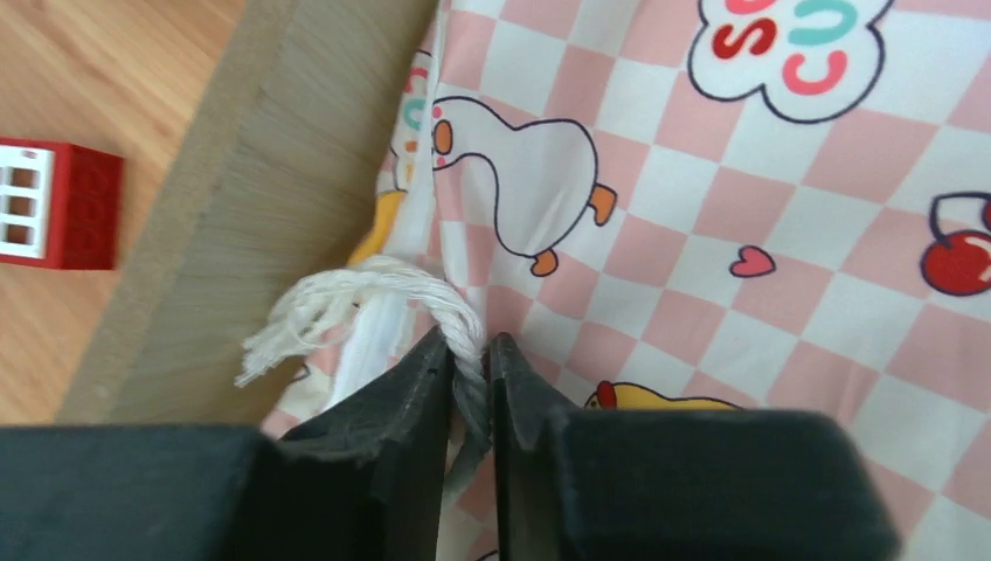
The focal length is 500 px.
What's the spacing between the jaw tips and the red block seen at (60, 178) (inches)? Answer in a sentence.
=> Distance from the claw tips to the red block seen at (60, 178) is estimated at 9.6 inches.
